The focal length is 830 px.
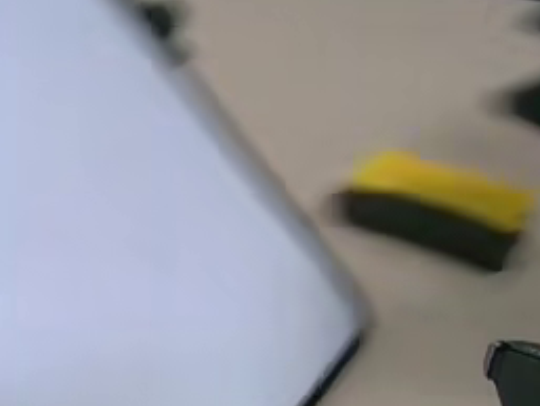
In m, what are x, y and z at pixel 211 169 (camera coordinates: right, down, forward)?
(-0.019, -0.010, 0.260)

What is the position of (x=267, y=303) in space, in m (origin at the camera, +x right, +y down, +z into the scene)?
(-0.001, 0.030, 0.245)

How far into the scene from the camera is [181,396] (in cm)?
20.6

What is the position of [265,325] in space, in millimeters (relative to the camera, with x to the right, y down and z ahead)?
(-1, 35, 240)

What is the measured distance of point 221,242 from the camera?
24.6 cm

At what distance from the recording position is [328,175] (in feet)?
1.277

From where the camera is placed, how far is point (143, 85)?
0.259 meters

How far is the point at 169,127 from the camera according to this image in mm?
258

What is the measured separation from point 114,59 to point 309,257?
87 millimetres

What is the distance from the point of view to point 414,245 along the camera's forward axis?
1.144 feet

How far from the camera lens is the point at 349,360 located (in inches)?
10.85

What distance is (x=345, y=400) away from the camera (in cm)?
25.8

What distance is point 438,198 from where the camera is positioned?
0.339 meters
